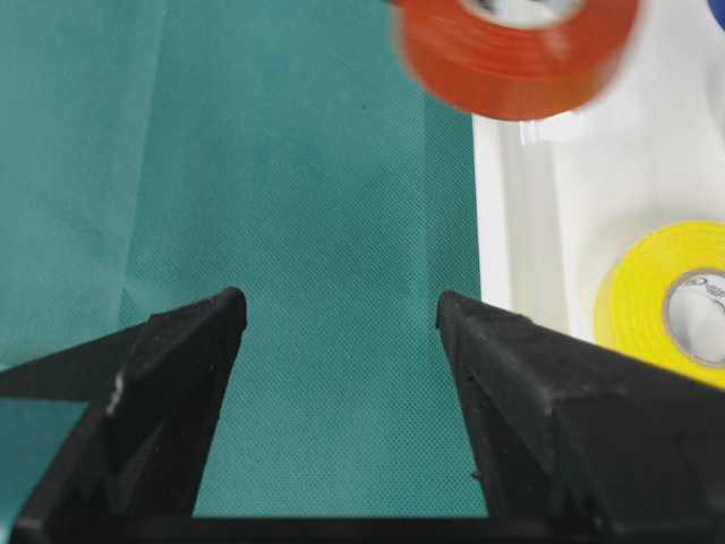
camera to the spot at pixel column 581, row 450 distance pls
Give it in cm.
Its depth is about 8.5 cm.
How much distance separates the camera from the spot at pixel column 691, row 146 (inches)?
The depth is 12.3 in.
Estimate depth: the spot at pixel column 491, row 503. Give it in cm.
The spot at pixel column 491, row 503 sits about 12.7 cm away.
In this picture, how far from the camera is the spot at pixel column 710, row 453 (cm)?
Estimated at 7.9 cm.
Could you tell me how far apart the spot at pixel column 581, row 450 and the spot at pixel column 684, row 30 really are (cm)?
Roughly 30.7 cm.
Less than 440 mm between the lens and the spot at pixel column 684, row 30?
Yes
